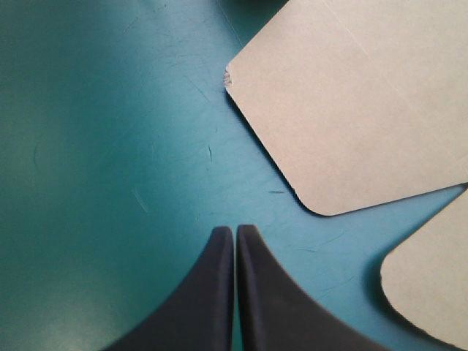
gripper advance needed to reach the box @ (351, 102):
123 millimeters
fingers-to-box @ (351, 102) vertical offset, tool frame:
Up 24 millimeters
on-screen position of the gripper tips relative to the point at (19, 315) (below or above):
Above
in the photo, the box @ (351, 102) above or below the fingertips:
Above
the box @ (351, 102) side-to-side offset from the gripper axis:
Right 75 millimeters
